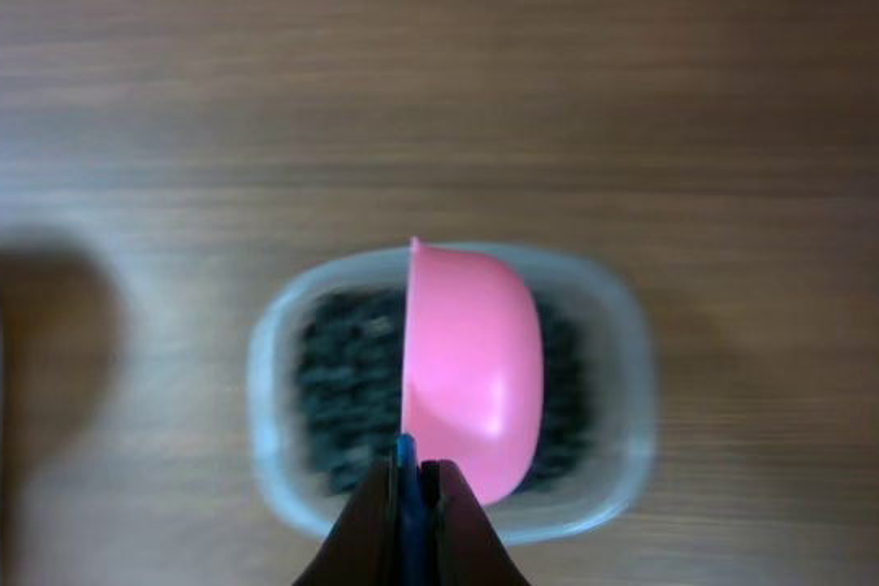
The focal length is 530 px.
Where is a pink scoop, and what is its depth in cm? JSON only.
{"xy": [472, 371], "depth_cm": 13.2}
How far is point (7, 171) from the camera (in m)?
0.311
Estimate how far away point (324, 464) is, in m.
0.232
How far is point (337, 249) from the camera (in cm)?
29.7
